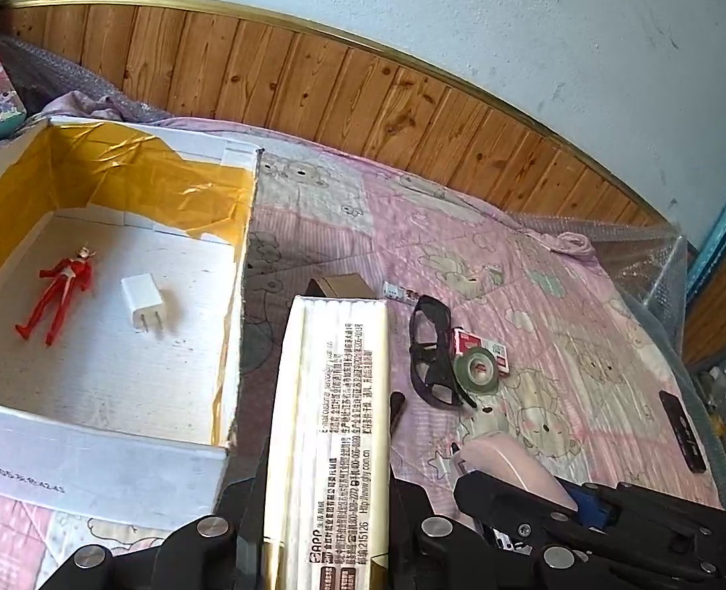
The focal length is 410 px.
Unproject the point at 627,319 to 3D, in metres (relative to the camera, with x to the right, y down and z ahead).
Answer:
(0.570, 0.034, 0.742)

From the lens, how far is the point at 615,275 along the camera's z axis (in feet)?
3.18

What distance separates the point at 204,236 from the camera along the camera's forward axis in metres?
0.41

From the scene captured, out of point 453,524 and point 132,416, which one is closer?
point 453,524

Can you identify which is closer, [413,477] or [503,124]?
[413,477]

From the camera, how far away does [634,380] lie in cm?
60.1

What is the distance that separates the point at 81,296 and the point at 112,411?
12.2cm

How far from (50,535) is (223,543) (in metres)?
0.20

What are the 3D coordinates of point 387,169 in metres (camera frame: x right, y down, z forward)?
(0.049, -0.235, 0.740)

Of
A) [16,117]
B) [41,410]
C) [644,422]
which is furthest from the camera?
[644,422]

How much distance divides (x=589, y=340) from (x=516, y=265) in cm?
18.5

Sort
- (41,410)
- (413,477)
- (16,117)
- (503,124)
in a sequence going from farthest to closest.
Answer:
(503,124) → (16,117) → (413,477) → (41,410)

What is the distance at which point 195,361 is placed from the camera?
30.1 cm

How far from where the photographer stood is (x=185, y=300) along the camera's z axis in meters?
0.34

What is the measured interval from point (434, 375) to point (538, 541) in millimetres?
254

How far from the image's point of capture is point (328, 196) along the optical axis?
60.2 centimetres

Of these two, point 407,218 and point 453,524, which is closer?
point 453,524

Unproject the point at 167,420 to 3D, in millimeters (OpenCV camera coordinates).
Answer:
(-137, 87, 254)

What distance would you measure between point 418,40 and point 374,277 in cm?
44.7

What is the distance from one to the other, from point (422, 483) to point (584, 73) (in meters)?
0.80

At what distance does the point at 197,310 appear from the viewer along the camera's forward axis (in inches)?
13.38

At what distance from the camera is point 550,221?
856 millimetres

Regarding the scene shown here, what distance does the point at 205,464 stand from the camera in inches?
5.45
